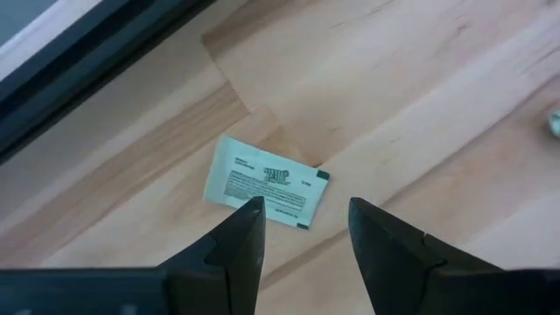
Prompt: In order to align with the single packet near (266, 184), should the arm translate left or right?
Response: Left, as far as I can tell.

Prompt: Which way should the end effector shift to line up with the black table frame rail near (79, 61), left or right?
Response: Should be left.

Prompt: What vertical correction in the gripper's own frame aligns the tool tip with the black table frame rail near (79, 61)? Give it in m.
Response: The gripper should go 0.054 m up.

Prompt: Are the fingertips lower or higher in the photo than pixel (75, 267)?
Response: The fingertips are higher in the photo.

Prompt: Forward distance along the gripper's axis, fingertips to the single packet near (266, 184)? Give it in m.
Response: Close to 0.042 m.

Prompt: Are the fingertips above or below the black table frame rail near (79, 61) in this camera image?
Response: In the camera image, the fingertips are below the black table frame rail near (79, 61).

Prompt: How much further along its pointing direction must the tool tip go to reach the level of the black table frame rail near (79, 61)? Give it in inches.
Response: Still 1.3 in.

